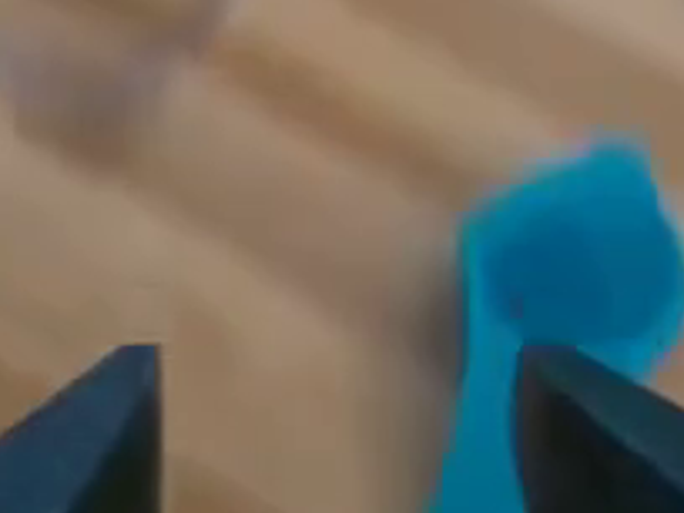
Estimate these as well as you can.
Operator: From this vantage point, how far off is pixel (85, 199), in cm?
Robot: 31.7
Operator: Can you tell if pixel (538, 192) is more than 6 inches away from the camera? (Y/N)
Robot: Y.
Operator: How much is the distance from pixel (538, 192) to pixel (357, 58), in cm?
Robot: 7.1
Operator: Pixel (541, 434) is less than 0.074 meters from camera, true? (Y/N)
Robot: N.
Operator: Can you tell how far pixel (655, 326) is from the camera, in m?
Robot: 0.313
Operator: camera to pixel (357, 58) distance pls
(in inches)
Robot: 13.2
